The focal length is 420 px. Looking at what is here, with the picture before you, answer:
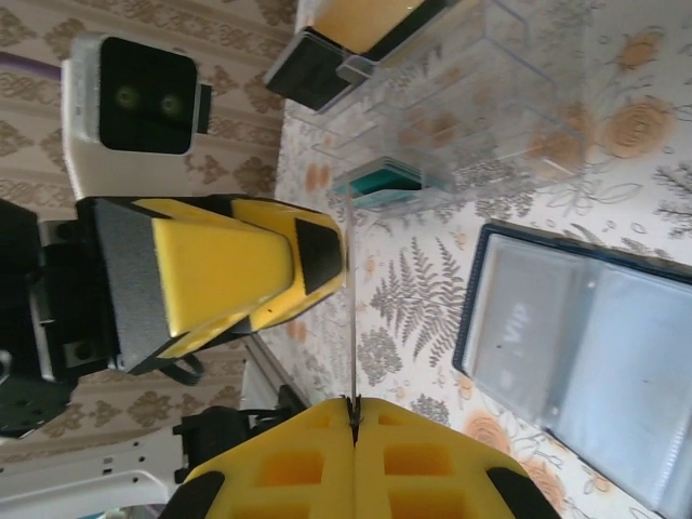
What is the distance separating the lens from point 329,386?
0.476 m

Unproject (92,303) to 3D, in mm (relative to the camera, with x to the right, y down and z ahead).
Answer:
(-95, 16, 155)

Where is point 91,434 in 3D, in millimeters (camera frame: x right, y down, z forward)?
(-426, 289, 690)

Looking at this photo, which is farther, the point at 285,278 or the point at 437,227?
the point at 437,227

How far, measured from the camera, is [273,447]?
70mm

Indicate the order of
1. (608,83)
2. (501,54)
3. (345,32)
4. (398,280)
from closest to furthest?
(608,83) < (345,32) < (501,54) < (398,280)

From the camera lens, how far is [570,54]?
23.5cm

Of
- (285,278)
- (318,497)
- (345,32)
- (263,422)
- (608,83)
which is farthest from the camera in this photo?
(263,422)

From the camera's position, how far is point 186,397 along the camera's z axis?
0.756 meters

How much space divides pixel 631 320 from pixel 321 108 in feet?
0.862

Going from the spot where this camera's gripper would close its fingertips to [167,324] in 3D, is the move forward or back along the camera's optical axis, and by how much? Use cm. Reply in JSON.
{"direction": "forward", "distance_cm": 2.6}

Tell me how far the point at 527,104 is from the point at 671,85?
0.079 meters

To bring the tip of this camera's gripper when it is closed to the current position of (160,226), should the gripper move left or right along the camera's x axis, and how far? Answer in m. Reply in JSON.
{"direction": "left", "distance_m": 0.054}

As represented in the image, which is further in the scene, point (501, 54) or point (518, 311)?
point (501, 54)

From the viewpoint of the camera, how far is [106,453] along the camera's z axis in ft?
1.322

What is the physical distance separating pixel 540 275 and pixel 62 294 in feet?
0.740

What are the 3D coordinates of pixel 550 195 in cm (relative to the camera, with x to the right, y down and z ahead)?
(11.6, -3.7, 24.2)

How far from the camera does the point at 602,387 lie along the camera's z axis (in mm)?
200

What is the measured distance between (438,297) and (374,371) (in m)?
0.113

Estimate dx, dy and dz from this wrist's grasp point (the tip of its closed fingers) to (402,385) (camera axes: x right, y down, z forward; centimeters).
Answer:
(4.4, 7.1, 26.3)

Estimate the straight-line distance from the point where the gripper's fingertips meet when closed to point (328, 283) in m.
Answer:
0.063

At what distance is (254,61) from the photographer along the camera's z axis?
691mm

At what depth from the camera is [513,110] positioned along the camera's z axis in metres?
0.269

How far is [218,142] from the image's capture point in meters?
0.693

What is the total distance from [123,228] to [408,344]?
267mm

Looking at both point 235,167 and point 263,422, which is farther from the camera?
point 235,167

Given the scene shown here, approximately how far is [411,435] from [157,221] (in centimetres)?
8.8
